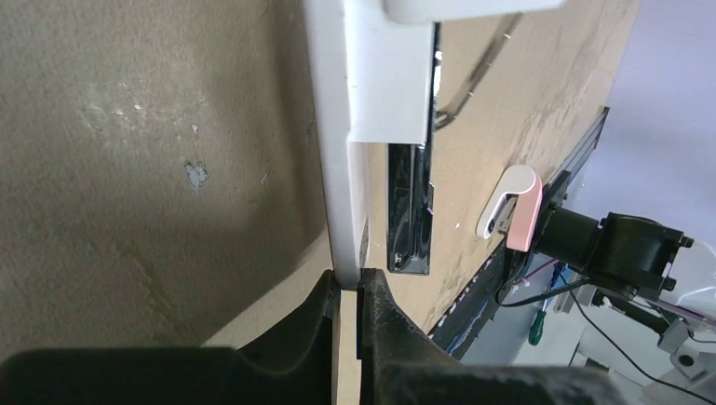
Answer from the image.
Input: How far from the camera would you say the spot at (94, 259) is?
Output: 9.4 cm
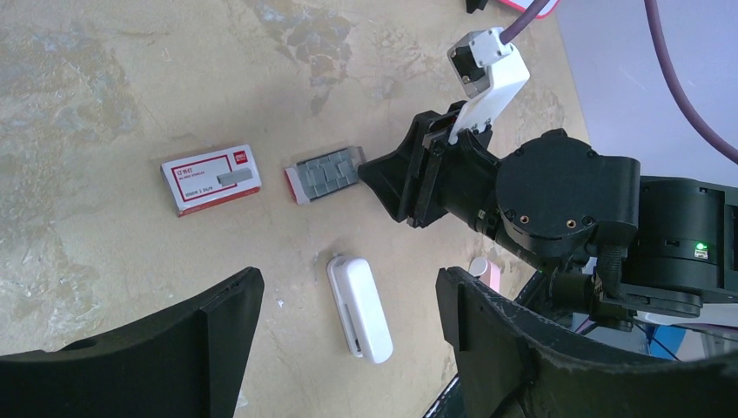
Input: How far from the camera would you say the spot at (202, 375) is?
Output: 9.4 cm
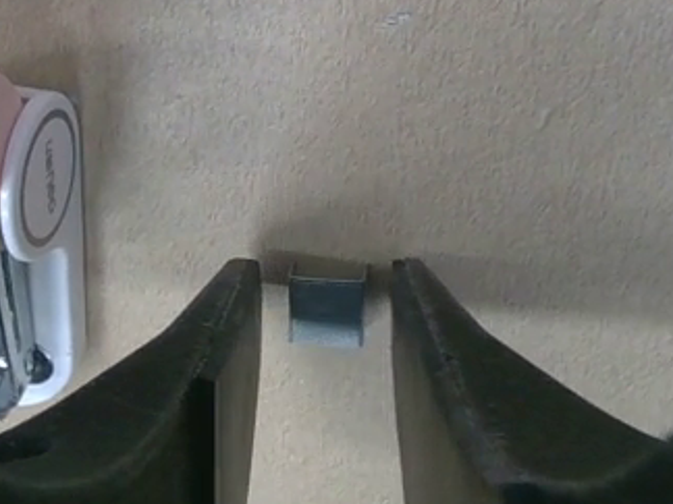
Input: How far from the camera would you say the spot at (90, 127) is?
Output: 14.5 cm
